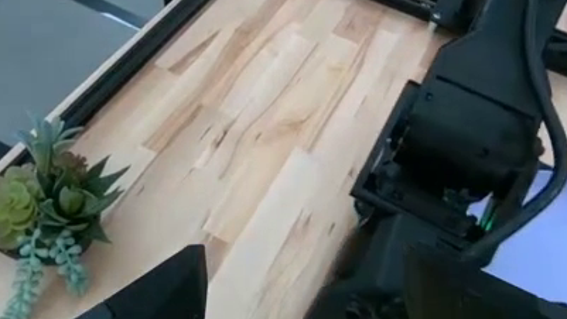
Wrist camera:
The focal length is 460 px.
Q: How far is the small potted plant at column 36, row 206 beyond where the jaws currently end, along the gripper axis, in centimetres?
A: 26.6 cm
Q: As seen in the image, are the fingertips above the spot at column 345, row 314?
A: Yes
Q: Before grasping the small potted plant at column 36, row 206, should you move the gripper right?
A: No
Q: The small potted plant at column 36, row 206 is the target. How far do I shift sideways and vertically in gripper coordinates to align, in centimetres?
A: Left: 20.6 cm, down: 9.7 cm
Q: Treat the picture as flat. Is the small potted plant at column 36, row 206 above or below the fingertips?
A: Above
